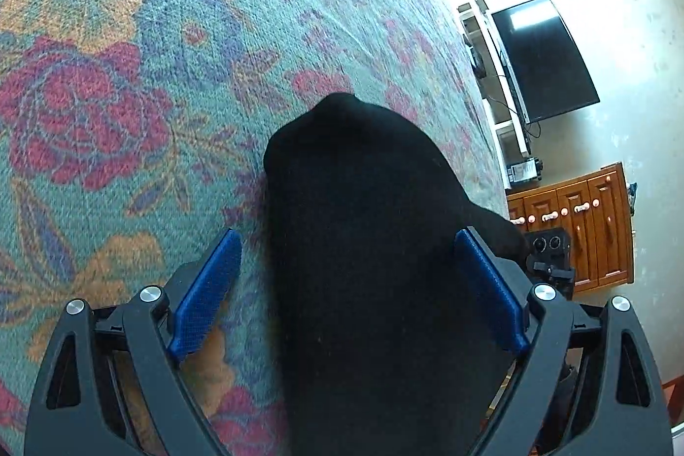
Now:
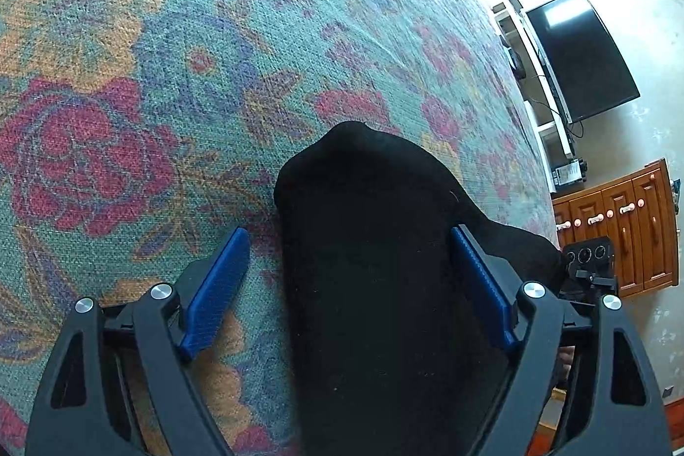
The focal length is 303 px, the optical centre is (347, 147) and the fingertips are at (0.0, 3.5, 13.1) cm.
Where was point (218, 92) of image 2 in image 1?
[209, 63]
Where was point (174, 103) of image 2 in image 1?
[170, 69]
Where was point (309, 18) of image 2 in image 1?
[288, 4]
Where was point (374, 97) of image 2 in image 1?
[343, 80]
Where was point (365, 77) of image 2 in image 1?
[335, 62]
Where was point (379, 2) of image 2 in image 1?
out of view
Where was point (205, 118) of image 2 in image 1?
[198, 85]
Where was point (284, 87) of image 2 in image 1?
[266, 63]
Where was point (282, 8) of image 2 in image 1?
out of view
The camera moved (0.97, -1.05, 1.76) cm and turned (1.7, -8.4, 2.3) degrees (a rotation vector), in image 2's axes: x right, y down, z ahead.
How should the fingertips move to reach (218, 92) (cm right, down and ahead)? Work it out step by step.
In image 1: (209, 63)
Lens distortion: too large to triangulate
Depth by eye ≈ 13.4 cm
Right of the camera ≈ -6.2 cm
Down from the camera ≈ -2.6 cm
Offset = (right, down, depth) - fingertips = (-6.2, -2.6, 13.4) - (0.0, 3.5, 13.1) = (-6.2, -6.1, 0.3) cm
Would the fingertips close on that exact spot? no
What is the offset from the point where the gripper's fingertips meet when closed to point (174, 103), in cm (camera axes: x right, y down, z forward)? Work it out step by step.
In image 1: (170, 69)
Lens distortion: too large to triangulate
Depth by eye ≈ 11.6 cm
Right of the camera ≈ -7.6 cm
Down from the camera ≈ -1.9 cm
Offset = (right, down, depth) - fingertips = (-7.6, -1.9, 11.6) - (0.0, 3.5, 13.1) = (-7.6, -5.4, -1.5) cm
Would the fingertips close on that exact spot? no
